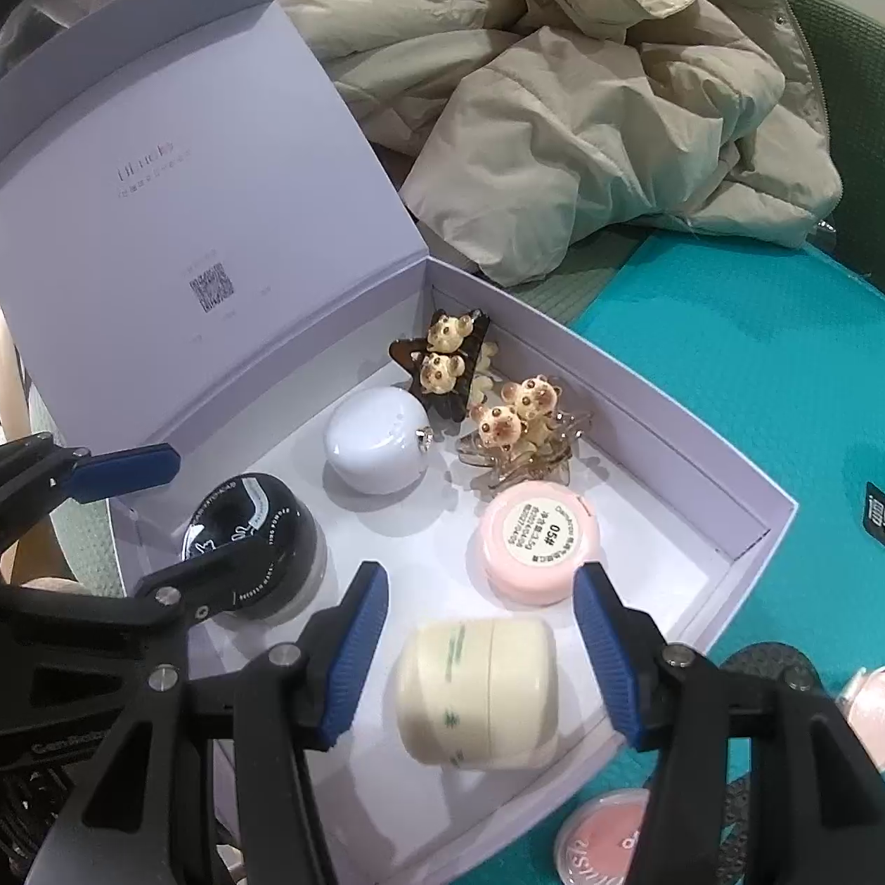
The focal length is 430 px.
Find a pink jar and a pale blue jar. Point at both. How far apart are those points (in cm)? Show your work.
Pink jar: at (540, 541), depth ≈ 16.2 cm
Pale blue jar: at (378, 439), depth ≈ 18.0 cm
Difference in the image plane ≈ 7.7 cm
Depth difference = 18.0 - 16.2 = 1.8 cm
Distance = √(difference in the image plane² + depth difference²) = √(7.7² + 1.8²) = 7.9 cm
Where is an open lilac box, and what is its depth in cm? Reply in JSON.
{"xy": [758, 506], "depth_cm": 13.8}
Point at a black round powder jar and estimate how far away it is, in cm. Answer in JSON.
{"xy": [286, 545], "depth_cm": 16.2}
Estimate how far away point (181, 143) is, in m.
0.136
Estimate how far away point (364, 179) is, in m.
0.190
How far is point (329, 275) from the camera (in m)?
0.197
